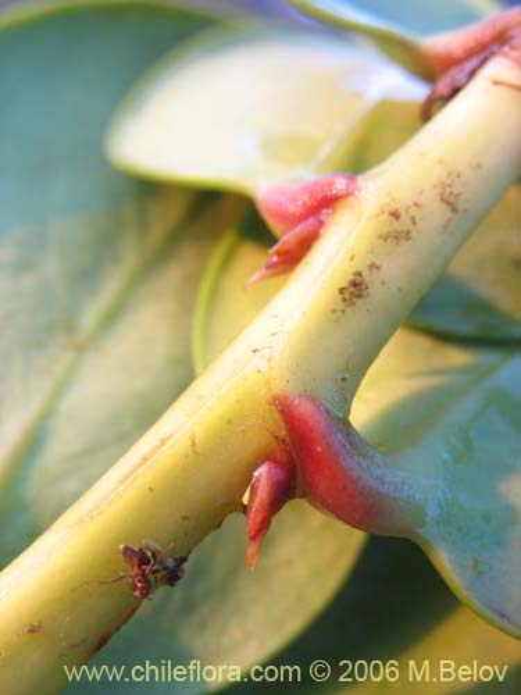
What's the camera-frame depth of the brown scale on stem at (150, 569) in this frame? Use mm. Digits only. 41
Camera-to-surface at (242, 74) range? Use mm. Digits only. 61
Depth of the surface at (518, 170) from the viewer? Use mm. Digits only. 46
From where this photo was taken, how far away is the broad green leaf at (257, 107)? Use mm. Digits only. 59
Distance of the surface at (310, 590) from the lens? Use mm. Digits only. 48
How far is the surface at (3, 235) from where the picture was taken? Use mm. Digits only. 56
